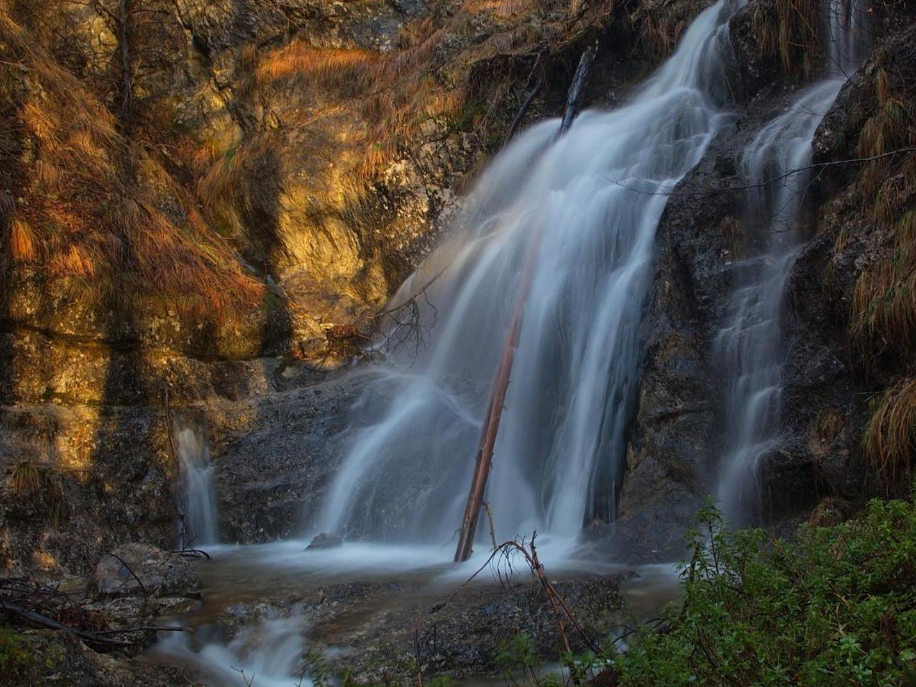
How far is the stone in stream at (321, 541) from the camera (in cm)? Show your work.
Edge pixels: (307, 545), (342, 543)
Real size ≈ 31.1 cm
Size in pixels = √((342 - 307)² + (545 - 543)²) = 35 px
Focal length ≈ 780 px
Distance from the camera = focal length × real size / size in pixels = 780 × 31.1 / 35 = 693.1 cm
